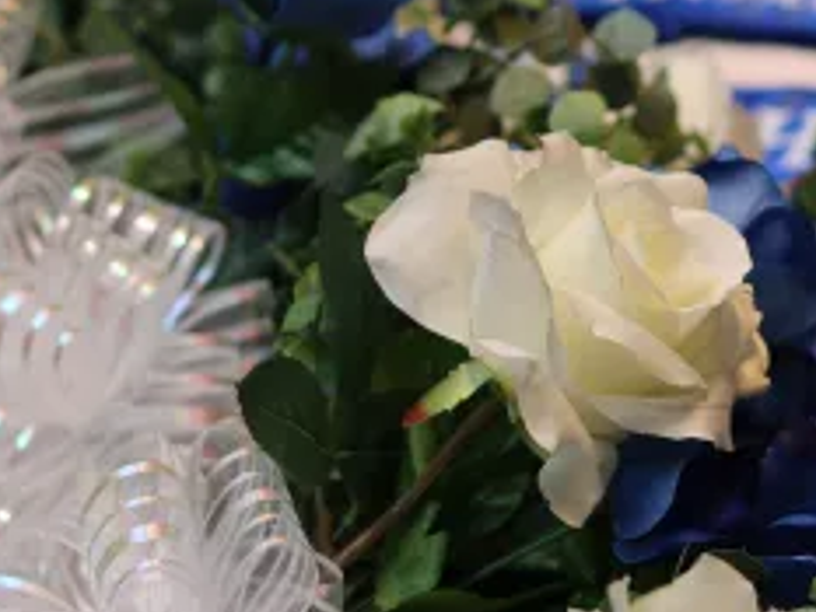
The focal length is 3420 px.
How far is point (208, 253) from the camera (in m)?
0.83
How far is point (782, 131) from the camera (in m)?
0.98
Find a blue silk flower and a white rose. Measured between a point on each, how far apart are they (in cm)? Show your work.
Blue silk flower: pixel (775, 438), depth ≈ 72.7 cm
White rose: pixel (579, 299), depth ≈ 67.1 cm
Difference in the image plane ≈ 5.1 cm
Depth difference = 72.7 - 67.1 = 5.6 cm
Straight-line distance = √(difference in the image plane² + depth difference²) = √(5.1² + 5.6²) = 7.6 cm
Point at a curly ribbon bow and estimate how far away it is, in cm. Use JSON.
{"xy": [40, 351], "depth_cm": 79.6}
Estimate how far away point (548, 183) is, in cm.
68.6
